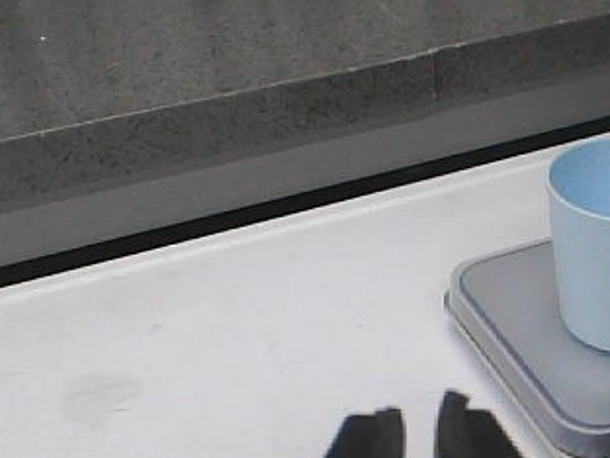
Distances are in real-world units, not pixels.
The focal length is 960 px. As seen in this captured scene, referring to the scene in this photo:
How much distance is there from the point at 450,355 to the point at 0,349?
254 mm

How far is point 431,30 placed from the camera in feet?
2.145

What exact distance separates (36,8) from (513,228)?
0.407 m

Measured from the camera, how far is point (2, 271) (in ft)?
2.056

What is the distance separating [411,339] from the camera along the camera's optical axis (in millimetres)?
528

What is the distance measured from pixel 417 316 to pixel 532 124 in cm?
22.0

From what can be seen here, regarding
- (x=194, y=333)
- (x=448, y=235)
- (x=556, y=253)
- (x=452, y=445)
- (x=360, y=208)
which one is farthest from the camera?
(x=360, y=208)

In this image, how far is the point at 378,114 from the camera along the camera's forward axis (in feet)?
2.078

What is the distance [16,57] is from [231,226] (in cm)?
18.3

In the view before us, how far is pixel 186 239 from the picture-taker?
0.656 m

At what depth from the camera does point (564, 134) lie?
0.708 meters

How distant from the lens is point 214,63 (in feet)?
2.099

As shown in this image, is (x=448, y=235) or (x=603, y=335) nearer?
(x=603, y=335)

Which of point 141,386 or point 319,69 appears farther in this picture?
point 319,69

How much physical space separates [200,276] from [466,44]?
0.230 m

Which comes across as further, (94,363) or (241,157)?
(241,157)

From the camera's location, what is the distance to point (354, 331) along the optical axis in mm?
541

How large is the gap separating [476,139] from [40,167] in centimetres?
29.5

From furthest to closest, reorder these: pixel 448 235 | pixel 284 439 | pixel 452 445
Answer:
pixel 448 235 → pixel 284 439 → pixel 452 445

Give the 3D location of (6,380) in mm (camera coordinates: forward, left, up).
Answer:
(541, 160, -82)

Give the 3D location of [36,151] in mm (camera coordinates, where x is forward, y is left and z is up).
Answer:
(580, 154, 44)

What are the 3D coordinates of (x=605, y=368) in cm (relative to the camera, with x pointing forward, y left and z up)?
(43.5, -14.0, -6.5)

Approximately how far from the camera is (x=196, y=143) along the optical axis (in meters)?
0.606
